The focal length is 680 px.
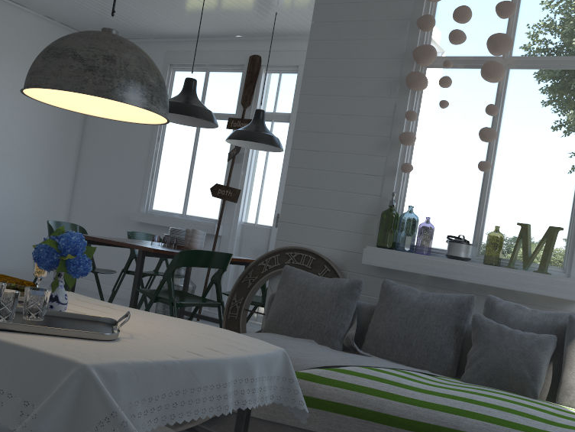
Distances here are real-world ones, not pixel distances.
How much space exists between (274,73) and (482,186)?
4520 millimetres

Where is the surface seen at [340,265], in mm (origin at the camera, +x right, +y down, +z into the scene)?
(406, 377, 5118)

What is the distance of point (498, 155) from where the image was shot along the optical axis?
15.3 feet

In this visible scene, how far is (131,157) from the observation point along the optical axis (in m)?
9.69

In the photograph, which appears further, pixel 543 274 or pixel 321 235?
pixel 321 235

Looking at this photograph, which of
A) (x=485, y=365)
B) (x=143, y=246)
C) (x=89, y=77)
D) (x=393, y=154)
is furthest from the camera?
(x=143, y=246)

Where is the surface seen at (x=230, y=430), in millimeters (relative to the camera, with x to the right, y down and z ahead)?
(-312, 1180, 3715)

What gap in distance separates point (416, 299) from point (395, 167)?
112cm

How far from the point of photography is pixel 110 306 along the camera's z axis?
3326 millimetres

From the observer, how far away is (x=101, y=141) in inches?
396

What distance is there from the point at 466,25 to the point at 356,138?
1.13m

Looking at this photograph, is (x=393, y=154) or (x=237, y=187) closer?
(x=393, y=154)

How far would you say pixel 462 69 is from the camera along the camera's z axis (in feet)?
16.0

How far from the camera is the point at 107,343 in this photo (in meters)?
2.38

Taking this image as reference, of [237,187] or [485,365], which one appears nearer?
[485,365]

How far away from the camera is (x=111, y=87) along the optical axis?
103 inches

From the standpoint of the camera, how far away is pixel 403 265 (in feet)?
15.4

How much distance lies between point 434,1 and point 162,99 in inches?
111

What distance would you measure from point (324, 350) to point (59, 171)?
23.1 feet

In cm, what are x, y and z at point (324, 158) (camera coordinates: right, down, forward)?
(29, -45, 530)

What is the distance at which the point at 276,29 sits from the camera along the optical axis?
831 cm

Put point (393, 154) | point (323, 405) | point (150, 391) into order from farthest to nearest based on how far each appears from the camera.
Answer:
point (393, 154), point (323, 405), point (150, 391)

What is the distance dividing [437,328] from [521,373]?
2.05 ft
